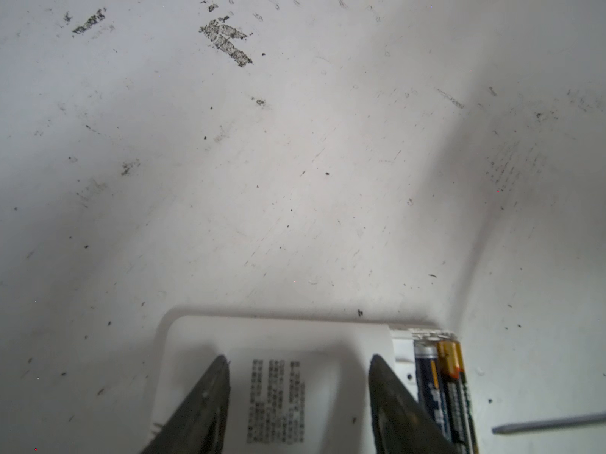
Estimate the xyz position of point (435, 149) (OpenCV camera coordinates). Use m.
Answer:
(0.082, -0.045, 0.160)

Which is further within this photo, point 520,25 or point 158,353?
point 520,25

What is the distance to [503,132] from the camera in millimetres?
171

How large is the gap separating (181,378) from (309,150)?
0.121 meters

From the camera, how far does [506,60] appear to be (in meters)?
0.193

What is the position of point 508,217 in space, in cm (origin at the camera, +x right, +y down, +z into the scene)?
(11.9, -0.5, 15.1)

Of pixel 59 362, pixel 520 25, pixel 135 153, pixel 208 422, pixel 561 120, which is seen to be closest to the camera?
pixel 208 422

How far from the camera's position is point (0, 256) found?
0.118 meters

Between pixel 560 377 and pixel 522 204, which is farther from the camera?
pixel 522 204

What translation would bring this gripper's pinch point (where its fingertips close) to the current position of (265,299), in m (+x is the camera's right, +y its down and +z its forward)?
(-0.015, -0.017, 0.029)

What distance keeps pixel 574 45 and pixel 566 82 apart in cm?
4.4

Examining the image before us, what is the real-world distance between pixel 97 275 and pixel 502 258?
20.8cm

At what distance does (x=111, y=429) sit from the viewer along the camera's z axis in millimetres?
103

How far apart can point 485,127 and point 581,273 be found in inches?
3.76

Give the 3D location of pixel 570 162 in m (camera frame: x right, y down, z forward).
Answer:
(0.173, -0.039, 0.168)

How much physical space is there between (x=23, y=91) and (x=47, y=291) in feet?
0.388

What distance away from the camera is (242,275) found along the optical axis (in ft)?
0.412

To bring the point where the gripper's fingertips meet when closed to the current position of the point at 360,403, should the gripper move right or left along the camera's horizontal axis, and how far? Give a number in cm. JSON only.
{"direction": "right", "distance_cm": 2.5}

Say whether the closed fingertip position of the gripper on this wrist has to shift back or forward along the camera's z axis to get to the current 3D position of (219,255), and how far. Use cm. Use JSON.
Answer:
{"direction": "forward", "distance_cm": 3.3}

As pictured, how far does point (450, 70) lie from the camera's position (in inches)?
7.23

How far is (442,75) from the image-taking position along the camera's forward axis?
0.596 feet

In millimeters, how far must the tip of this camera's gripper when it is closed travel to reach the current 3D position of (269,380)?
13

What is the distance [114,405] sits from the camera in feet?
0.347

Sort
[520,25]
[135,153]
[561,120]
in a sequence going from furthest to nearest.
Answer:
[520,25], [561,120], [135,153]

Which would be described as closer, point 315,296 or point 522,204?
point 315,296

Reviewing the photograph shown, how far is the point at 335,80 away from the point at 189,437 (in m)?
0.183

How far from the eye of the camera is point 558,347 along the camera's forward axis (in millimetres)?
130
